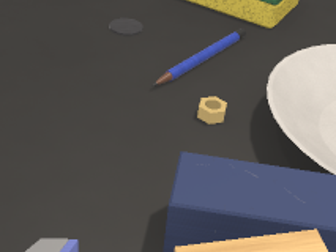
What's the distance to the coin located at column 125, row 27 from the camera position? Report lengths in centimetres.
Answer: The distance from the camera to the coin located at column 125, row 27 is 41.0 cm.
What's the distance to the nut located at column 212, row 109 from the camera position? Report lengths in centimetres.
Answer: The distance from the camera to the nut located at column 212, row 109 is 32.2 cm.
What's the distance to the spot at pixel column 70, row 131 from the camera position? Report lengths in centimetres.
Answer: The distance from the camera to the spot at pixel column 70, row 131 is 30.9 cm.
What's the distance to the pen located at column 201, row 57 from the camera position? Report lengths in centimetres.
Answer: The distance from the camera to the pen located at column 201, row 57 is 37.5 cm.
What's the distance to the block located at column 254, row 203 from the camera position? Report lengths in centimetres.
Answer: The distance from the camera to the block located at column 254, row 203 is 22.7 cm.
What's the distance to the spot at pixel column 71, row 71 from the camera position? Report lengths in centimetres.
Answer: The distance from the camera to the spot at pixel column 71, row 71 is 35.8 cm.
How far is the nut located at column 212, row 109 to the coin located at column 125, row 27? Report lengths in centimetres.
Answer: The nut located at column 212, row 109 and the coin located at column 125, row 27 sit about 12.4 cm from each other.
